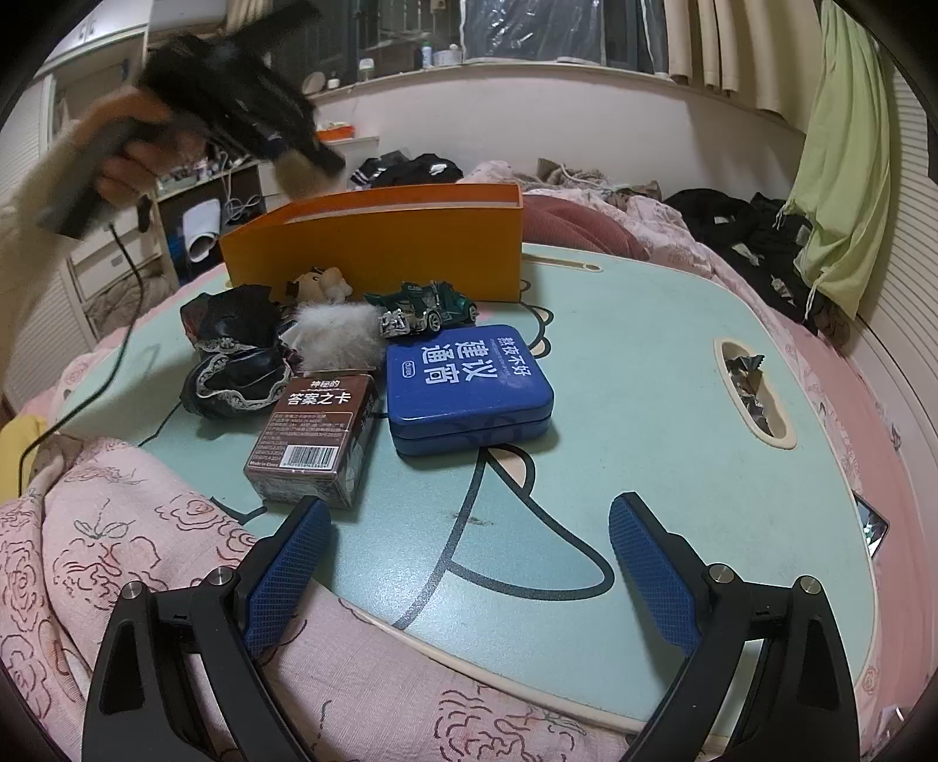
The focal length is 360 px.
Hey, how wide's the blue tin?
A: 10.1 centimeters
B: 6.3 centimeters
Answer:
B: 6.3 centimeters
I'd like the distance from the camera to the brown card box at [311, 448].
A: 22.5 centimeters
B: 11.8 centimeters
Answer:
B: 11.8 centimeters
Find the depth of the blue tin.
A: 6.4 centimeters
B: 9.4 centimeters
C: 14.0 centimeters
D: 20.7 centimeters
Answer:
C: 14.0 centimeters
